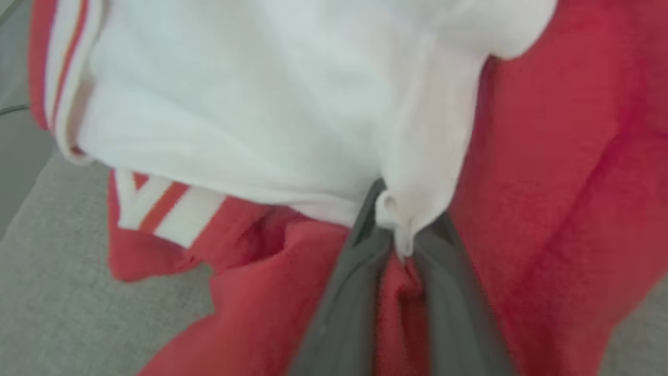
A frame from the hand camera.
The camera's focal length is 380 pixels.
Query: the camera and the spot at (173, 310) less than 50mm apart? Reply YES or NO.
Result: NO.
Query: How far does the spot at (87, 202) lie from the point of view of this shot (mm)?
Result: Roughly 138mm.
Query: What is the depth value of the spot at (46, 329) (mm)?
Result: Roughly 125mm.
Query: What is the direct line distance between the spot at (662, 374) and the spot at (46, 329) (mm)?
Result: Roughly 173mm.
Query: The spot at (35, 305) is less than 200mm from camera, true? Reply YES or NO.
Result: YES.
Query: distance from camera to the spot at (123, 294) (mm)?
Result: Roughly 121mm.
